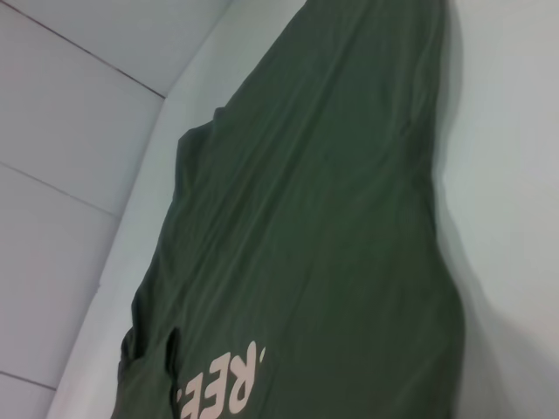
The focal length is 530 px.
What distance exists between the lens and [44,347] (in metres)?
0.991

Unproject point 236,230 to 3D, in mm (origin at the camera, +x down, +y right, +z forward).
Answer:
(19, -50, 546)

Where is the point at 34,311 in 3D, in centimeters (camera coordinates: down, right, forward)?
(18.7, -47.3, 101.2)

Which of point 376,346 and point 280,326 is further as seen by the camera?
point 280,326

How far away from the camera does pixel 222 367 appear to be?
17.19 inches

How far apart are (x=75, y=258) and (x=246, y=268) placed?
740 mm

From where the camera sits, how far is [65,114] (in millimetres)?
1241

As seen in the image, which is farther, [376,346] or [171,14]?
[171,14]

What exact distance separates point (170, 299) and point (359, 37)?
349 mm

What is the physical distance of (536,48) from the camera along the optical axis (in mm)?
306

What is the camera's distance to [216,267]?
0.547 meters

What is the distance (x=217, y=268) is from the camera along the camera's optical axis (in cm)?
54.4

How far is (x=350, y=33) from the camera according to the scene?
1.758 ft

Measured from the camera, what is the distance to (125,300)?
0.826 metres

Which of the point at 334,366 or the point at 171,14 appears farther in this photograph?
the point at 171,14

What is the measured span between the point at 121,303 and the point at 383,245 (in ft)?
2.025

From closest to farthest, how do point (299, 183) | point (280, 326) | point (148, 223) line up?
point (280, 326), point (299, 183), point (148, 223)

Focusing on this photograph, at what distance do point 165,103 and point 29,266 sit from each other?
549mm

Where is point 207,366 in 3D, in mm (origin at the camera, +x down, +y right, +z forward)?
(134, -67, 463)

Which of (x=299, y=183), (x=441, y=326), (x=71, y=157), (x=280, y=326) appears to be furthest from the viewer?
(x=71, y=157)

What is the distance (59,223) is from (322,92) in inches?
31.40

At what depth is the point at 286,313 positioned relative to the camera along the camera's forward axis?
380 mm

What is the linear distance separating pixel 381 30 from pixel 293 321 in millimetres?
272
